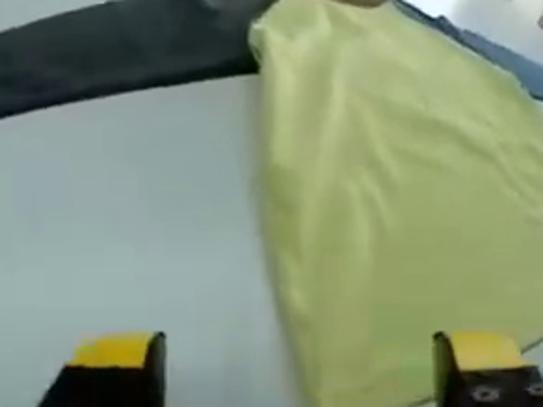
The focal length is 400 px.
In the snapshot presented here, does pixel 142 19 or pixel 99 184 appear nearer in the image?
pixel 99 184

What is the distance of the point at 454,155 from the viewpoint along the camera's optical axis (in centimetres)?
26.7

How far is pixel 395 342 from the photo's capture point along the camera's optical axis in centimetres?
16.7

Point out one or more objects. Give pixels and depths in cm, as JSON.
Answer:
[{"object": "yellow garment", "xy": [421, 175], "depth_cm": 24.3}, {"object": "dark grey garment", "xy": [41, 56], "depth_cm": 23.2}]

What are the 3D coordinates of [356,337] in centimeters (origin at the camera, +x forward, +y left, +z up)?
(16.6, -3.7, -6.0)

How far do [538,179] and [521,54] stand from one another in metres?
0.35

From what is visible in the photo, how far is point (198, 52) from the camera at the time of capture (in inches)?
10.57

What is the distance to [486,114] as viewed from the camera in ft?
1.06

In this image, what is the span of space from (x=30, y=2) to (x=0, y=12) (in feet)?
0.10

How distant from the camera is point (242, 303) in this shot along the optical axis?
0.17 m

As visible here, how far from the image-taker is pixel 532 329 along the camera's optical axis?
186 mm

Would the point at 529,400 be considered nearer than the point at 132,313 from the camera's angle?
Yes

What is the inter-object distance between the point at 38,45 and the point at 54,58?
27 mm

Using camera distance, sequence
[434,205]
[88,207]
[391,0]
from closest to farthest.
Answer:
[88,207], [434,205], [391,0]

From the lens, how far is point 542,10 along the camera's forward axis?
346.2cm

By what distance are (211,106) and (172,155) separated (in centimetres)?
4.9

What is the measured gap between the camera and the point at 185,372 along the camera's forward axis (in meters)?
0.14

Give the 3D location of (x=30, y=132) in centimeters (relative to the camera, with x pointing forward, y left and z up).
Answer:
(19.3, 14.0, 3.7)
